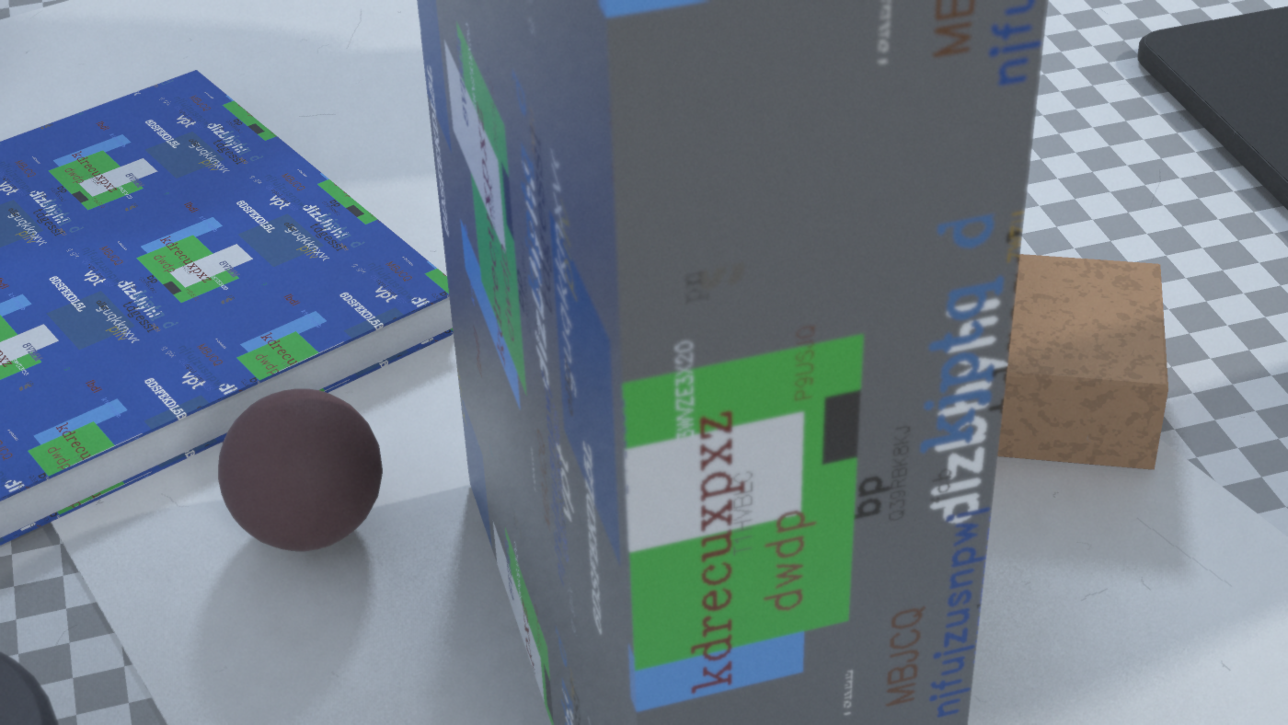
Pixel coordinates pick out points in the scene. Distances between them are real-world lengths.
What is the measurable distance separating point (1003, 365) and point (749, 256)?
52 mm

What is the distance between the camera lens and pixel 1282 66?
65.2 cm

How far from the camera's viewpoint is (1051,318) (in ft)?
1.686

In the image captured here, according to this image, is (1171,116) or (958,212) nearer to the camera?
(958,212)

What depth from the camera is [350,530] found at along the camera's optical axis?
1.588 ft

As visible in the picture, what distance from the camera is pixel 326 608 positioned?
0.478 meters

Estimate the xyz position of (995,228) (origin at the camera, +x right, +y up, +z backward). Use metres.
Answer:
(0.052, 0.020, -0.292)

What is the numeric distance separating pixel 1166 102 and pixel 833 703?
1.196 ft

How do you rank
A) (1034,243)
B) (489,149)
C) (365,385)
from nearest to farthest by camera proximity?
(489,149), (365,385), (1034,243)

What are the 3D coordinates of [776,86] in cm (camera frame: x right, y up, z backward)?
(1.8, 3.7, -26.6)

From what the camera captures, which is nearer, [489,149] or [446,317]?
[489,149]

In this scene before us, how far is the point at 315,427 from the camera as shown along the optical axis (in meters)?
0.472

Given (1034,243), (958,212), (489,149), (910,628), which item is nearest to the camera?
(958,212)

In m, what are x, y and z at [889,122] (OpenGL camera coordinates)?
(0.034, 0.033, -0.275)

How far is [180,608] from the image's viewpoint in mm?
479

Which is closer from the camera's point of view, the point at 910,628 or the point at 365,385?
the point at 910,628

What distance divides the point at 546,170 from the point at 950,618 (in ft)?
0.344

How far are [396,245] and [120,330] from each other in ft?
0.268

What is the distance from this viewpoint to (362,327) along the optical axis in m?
0.542

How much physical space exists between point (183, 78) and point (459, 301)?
0.772ft

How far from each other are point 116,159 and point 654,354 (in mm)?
369

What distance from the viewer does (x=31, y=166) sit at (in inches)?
24.04

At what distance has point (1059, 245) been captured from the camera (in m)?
0.590
